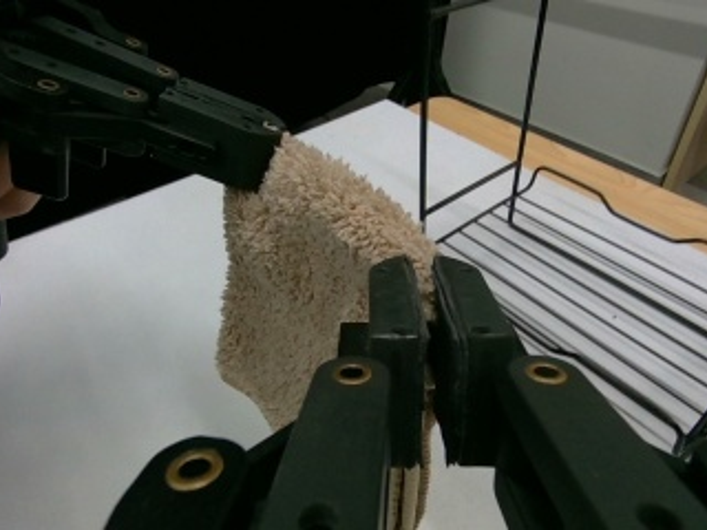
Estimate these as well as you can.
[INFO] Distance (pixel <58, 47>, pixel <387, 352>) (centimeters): 16.6
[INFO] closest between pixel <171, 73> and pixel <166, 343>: pixel <171, 73>
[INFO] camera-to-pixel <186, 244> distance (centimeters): 42.9
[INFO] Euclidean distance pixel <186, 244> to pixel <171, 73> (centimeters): 27.1
